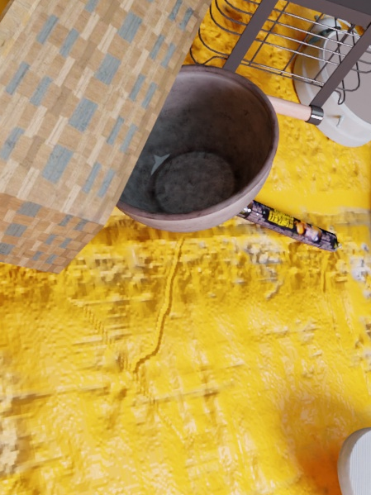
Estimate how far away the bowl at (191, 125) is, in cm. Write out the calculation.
Edge pixels: (238, 74), (165, 230)
Real size ≈ 13.4 cm
Apparent size = √((238 - 165)² + (230 - 74)²) = 172 px
Focal length ≈ 760 px
Distance from the camera = focal length × real size / apparent size = 760 × 13.4 / 172 = 59.2 cm
